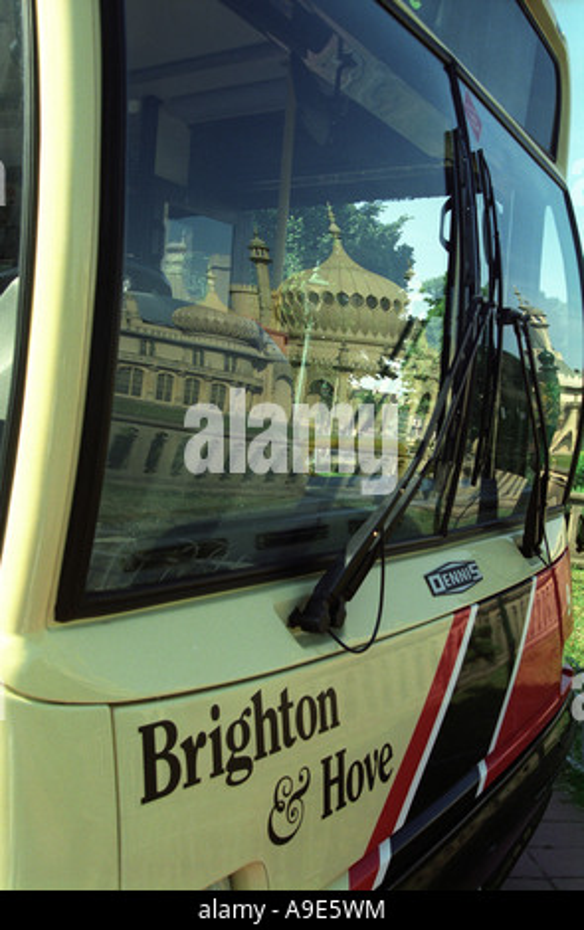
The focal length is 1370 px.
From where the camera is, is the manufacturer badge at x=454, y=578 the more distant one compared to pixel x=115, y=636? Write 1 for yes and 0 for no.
1
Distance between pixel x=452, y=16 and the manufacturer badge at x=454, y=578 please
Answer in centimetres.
About 161.9 centimetres apart.
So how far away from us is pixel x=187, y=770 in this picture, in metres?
Depth: 2.785 metres.
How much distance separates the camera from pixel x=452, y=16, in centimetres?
Approximately 395.7 centimetres.
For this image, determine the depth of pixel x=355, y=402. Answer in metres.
Around 3.682 metres.
